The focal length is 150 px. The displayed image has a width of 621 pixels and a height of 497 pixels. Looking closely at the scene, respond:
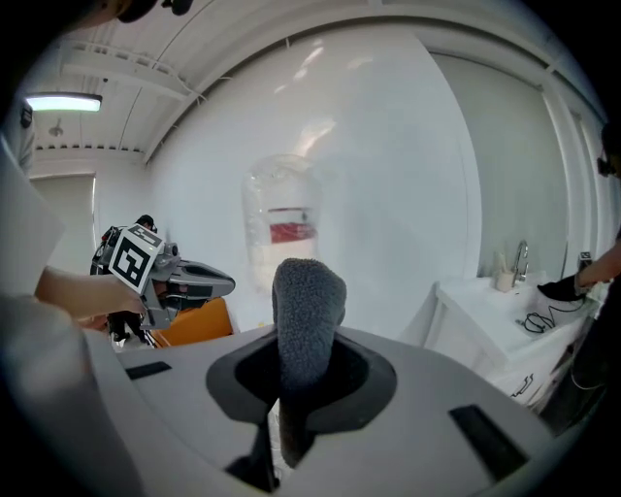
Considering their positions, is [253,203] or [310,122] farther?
[310,122]

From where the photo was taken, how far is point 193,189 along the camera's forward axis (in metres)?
1.197

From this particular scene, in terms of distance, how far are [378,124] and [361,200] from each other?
0.423m

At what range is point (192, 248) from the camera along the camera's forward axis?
131.6 cm

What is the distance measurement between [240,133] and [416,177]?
1222 millimetres

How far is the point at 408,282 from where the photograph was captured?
25.68 inches

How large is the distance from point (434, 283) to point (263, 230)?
0.819 meters

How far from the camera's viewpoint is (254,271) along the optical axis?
46.9 centimetres

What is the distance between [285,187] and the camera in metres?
0.401

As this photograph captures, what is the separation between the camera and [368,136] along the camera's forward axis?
24.15 inches

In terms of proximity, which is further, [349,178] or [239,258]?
[239,258]

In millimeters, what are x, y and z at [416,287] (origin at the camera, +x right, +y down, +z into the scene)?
(543, 204, 638)

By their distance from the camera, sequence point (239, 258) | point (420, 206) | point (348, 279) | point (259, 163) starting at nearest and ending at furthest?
1. point (259, 163)
2. point (420, 206)
3. point (348, 279)
4. point (239, 258)

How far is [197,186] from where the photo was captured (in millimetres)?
1167

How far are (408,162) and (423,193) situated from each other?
0.548 ft

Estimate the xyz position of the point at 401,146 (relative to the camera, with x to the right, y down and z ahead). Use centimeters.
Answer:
(44.6, -49.8, 56.5)

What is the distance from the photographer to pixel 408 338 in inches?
26.59

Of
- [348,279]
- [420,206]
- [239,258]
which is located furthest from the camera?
[239,258]

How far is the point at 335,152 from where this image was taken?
69.0 centimetres

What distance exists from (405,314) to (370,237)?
1.520 ft

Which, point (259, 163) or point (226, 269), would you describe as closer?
point (259, 163)

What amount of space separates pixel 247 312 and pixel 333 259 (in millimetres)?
864

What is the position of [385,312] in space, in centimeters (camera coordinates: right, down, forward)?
(41.2, 35.1, 71.2)
